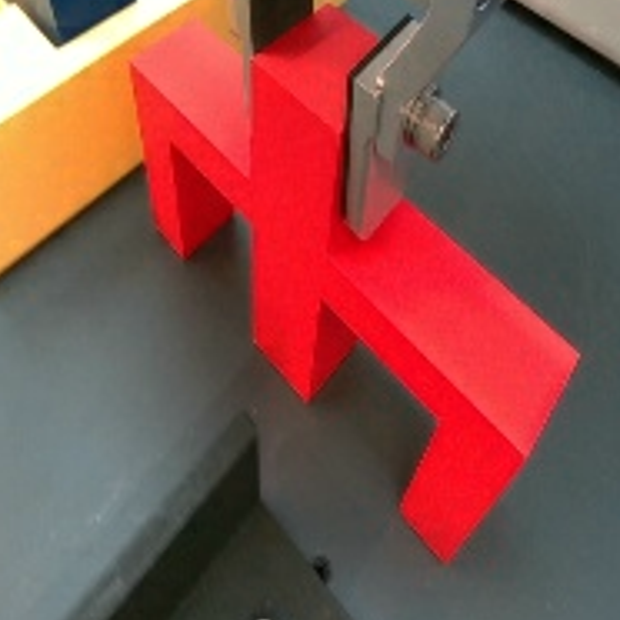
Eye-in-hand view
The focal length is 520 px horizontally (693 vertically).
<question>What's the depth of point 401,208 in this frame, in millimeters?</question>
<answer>The distance from the camera to point 401,208 is 159 mm.</answer>
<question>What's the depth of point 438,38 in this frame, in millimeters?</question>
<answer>The distance from the camera to point 438,38 is 101 mm.</answer>
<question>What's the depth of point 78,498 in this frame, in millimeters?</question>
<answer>The distance from the camera to point 78,498 is 179 mm.</answer>
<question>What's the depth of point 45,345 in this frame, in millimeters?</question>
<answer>The distance from the camera to point 45,345 is 202 mm.</answer>
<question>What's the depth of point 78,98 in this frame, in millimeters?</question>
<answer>The distance from the camera to point 78,98 is 198 mm.</answer>
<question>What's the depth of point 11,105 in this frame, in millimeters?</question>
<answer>The distance from the camera to point 11,105 is 181 mm.</answer>
